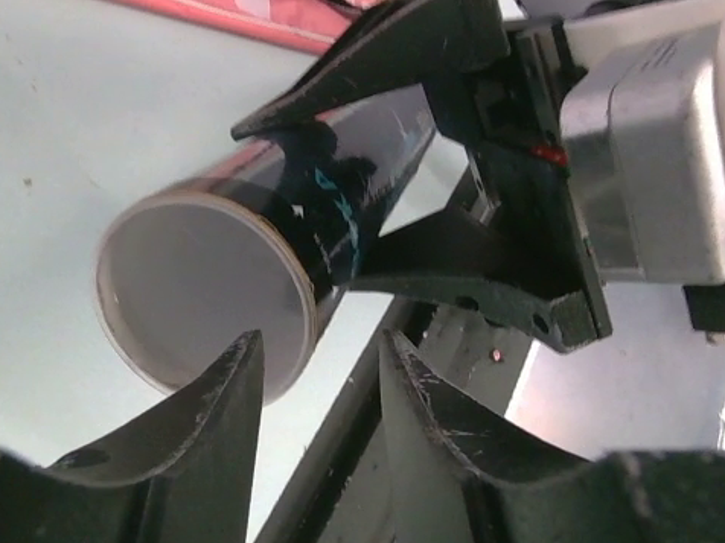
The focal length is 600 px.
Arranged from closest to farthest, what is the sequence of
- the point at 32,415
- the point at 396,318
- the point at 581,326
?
the point at 581,326
the point at 32,415
the point at 396,318

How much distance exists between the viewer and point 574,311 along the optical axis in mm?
186

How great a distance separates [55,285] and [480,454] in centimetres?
31.2

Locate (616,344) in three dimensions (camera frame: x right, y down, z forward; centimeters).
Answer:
(28.4, 8.2, 68.6)

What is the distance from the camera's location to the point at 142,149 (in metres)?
0.367

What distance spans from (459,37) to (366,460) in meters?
0.349

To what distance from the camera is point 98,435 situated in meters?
0.327

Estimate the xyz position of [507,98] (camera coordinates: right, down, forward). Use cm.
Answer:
(5.0, -5.9, 20.6)

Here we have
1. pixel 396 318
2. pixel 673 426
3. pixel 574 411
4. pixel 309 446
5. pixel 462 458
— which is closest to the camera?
pixel 462 458

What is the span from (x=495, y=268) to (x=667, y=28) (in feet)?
0.304

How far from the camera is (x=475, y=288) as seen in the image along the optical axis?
0.210 meters

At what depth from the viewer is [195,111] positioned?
1.292 ft

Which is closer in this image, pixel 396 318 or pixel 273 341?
pixel 273 341

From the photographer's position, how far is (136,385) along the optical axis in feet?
1.131

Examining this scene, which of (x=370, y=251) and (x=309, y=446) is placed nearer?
(x=370, y=251)

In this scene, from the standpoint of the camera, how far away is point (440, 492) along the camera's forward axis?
0.241ft

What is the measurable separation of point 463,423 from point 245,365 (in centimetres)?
4.9

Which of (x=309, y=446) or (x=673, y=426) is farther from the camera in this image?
(x=673, y=426)

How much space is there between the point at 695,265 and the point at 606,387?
589mm

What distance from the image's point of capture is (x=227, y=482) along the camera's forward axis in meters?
0.098

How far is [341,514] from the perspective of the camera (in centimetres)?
42.3

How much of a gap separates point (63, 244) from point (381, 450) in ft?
0.885

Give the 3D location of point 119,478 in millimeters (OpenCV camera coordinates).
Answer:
(-26, 22, 61)
